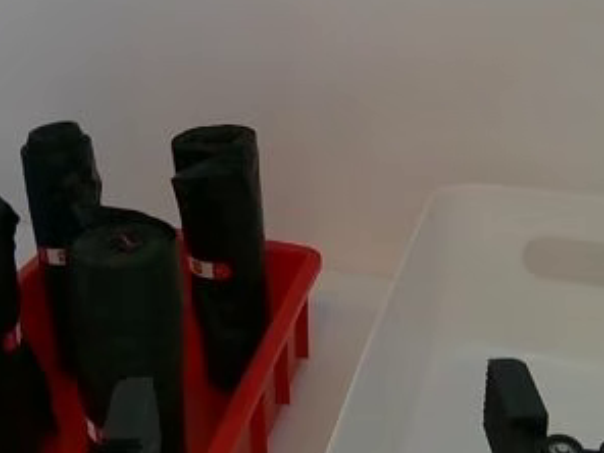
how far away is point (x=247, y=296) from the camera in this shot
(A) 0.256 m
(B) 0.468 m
(B) 0.468 m
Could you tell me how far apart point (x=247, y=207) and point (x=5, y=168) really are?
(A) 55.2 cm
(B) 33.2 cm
(B) 33.2 cm
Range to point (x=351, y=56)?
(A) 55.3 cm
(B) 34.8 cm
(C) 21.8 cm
(A) 55.3 cm
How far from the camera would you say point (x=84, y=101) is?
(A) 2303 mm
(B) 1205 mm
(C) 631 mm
(C) 631 mm
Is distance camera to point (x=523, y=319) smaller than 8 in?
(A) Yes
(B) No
(B) No
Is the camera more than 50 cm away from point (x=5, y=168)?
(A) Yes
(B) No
(A) Yes
